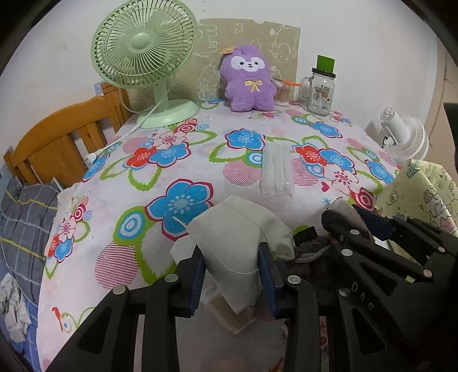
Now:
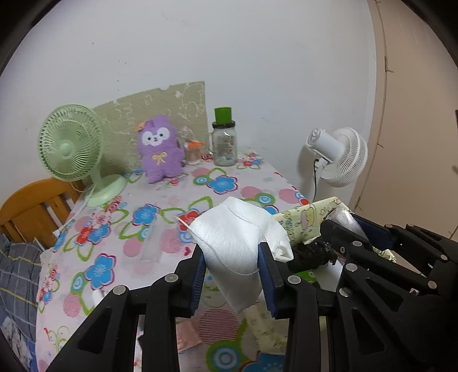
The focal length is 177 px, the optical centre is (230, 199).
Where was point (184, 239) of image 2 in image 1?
[314, 173]
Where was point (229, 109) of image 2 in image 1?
[332, 60]
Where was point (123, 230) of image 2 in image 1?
[215, 152]
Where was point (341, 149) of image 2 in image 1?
[407, 135]
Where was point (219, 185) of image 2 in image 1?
[323, 129]
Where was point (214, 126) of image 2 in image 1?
[314, 71]
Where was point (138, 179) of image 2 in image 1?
[215, 107]
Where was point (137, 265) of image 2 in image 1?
[257, 198]
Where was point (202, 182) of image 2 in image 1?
[302, 122]
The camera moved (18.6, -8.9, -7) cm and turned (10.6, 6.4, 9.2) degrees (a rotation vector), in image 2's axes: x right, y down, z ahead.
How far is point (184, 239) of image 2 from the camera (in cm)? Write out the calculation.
In image 1: (314, 173)
Lens distortion: too large to triangulate
Estimated depth: about 33.2 cm
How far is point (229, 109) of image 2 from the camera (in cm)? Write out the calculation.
In image 1: (332, 60)
Lens distortion: too large to triangulate
Estimated depth: about 47.1 cm
